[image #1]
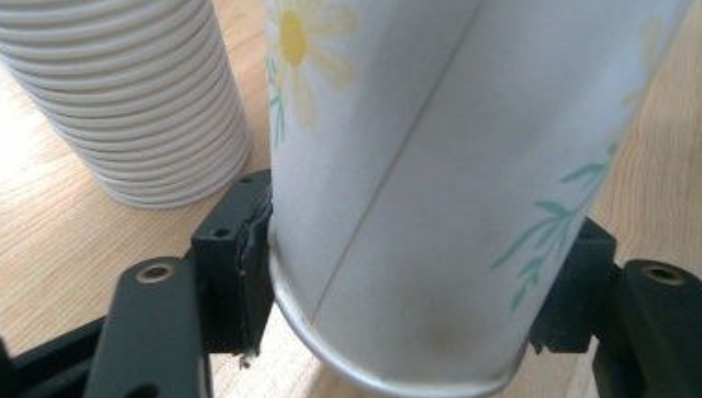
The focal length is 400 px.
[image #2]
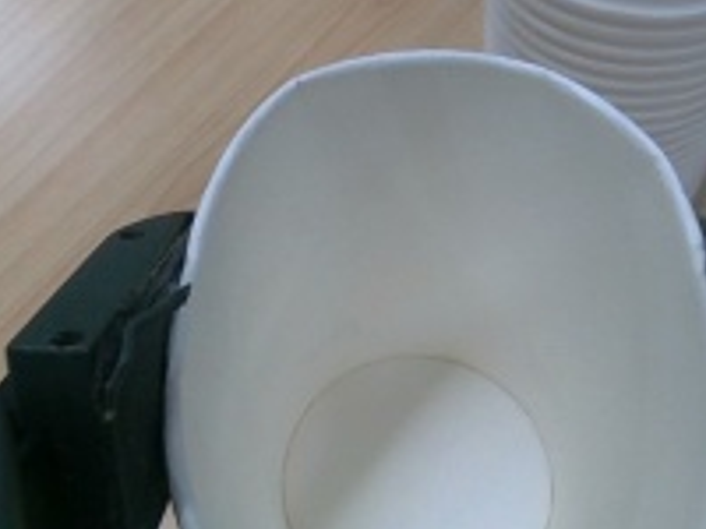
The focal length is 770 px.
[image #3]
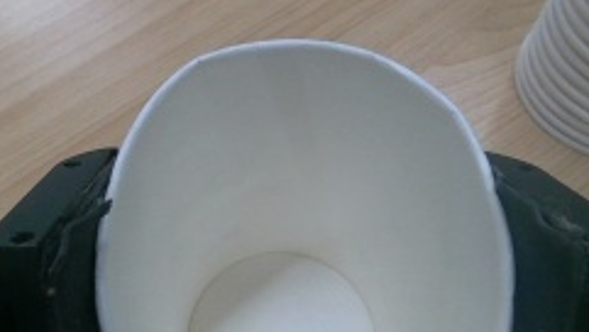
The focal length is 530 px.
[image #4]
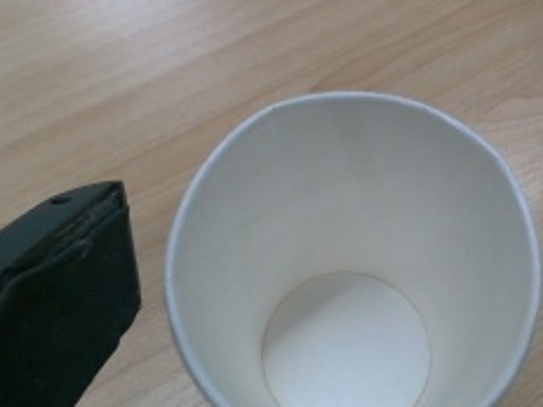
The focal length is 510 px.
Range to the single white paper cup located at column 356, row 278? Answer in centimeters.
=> 17.6 cm
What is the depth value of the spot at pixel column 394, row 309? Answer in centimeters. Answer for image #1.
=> 6.6 cm
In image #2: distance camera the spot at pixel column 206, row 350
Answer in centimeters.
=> 9.7 cm
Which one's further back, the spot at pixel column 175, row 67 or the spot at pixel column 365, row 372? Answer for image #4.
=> The spot at pixel column 175, row 67
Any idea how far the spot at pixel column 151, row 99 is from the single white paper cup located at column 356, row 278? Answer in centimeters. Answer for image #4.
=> 12.1 cm
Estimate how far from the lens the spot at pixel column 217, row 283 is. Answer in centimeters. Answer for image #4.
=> 12.9 cm
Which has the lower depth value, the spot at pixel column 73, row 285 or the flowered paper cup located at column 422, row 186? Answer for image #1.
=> The flowered paper cup located at column 422, row 186
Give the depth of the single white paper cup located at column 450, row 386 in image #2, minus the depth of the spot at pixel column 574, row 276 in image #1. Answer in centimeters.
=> 7.9 cm
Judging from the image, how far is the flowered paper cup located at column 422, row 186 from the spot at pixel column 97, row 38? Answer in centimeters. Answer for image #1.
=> 11.4 cm
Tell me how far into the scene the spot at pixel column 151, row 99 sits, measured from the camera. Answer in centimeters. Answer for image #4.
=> 23.1 cm
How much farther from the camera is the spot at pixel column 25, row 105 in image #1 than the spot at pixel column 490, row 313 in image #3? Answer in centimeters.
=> 13.7 cm
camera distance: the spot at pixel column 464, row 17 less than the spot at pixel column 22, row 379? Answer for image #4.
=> No
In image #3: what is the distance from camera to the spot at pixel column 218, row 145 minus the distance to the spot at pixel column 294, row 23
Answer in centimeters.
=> -11.7 cm
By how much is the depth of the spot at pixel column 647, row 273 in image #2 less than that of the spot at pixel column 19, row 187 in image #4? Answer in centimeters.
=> 10.8 cm
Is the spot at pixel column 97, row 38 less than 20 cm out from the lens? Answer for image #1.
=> Yes
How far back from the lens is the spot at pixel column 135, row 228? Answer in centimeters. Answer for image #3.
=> 9.6 cm
